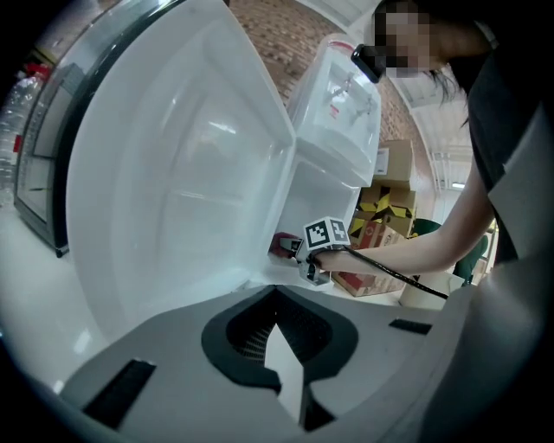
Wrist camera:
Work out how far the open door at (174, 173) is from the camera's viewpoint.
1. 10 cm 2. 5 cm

1

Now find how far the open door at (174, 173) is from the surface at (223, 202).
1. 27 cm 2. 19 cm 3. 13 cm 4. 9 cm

4

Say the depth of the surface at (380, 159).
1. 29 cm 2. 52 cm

2

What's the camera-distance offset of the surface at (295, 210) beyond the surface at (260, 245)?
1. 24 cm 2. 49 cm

1

